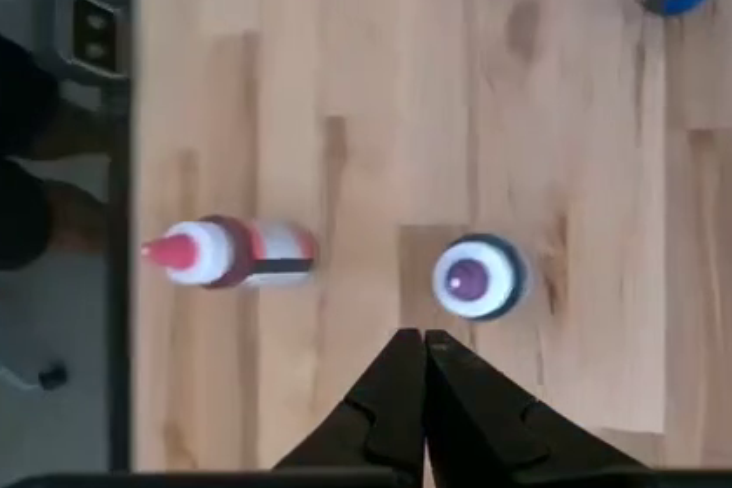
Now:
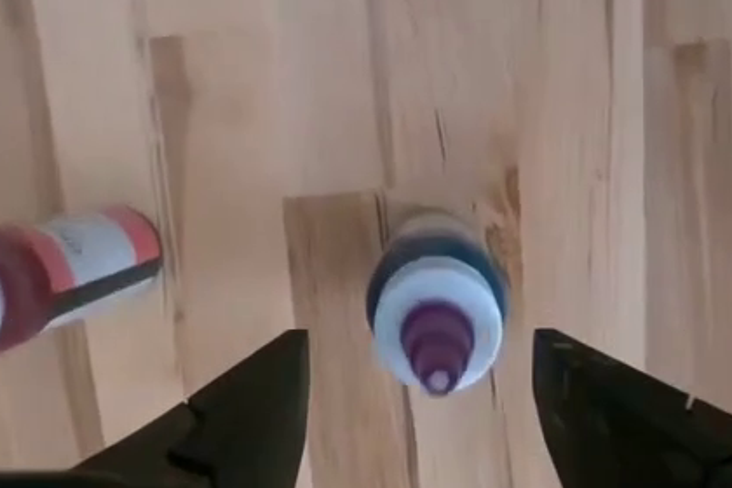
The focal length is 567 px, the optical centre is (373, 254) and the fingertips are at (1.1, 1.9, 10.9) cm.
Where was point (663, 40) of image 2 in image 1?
[680, 125]
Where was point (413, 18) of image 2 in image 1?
[497, 108]
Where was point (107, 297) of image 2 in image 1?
[279, 273]
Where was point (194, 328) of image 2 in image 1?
[331, 313]
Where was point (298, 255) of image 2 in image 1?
[405, 265]
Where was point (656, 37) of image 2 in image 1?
[675, 122]
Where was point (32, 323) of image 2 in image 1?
[242, 272]
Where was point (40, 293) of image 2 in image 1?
[249, 256]
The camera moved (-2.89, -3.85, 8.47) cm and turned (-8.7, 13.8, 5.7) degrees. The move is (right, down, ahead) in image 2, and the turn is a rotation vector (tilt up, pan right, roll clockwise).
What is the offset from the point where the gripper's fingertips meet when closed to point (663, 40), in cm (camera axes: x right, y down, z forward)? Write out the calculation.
Same point in image 1: (680, 125)
Lens distortion: small
Without the rotation = (680, 125) rotated by (8.7, -13.8, -5.7) degrees = (514, 24)
Parallax in x = 514 - 663 = -149 px
Pixels from centre = 514 - 373 = 141 px
Depth = (focal length * move right - pixels from centre * move ahead) / parallax = (567 * (-2.89) - 141 * 8.47) / (-149) = (-1638.63 - 1194.27) / (-149) = -2832.9 / (-149) = 19.0 cm
Right of the camera = (x - centre x) * depth / focal length = (663 - 373) * 19.0 / 567 = 9.7 cm
Down from the camera = (y - centre y) * depth / focal length = (40 - 254) * 19.0 / 567 = -7.2 cm
Offset = (right, down, depth) - fingertips = (9.7, -7.2, 19.0) - (1.1, 1.9, 10.9) = (8.6, -9.1, 8.1) cm
Between the fingers? no
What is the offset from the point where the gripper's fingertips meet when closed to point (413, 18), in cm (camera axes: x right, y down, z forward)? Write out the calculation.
Same point in image 1: (497, 108)
Lens distortion: small
Without the rotation = (497, 108) rotated by (8.7, -13.8, -5.7) degrees = (341, 10)
Parallax in x = 341 - 413 = -72 px
Pixels from centre = 341 - 373 = -32 px
Depth = (focal length * move right - pixels from centre * move ahead) / parallax = (567 * (-2.89) - (-32) * 8.47) / (-72) = (-1638.63 - (-271.04)) / (-72) = -1367.59 / (-72) = 19.0 cm
Right of the camera = (x - centre x) * depth / focal length = (413 - 373) * 19.0 / 567 = 1.3 cm
Down from the camera = (y - centre y) * depth / focal length = (18 - 254) * 19.0 / 567 = -7.9 cm
Offset = (right, down, depth) - fingertips = (1.3, -7.9, 19.0) - (1.1, 1.9, 10.9) = (0.2, -9.8, 8.1) cm
Between the fingers? no
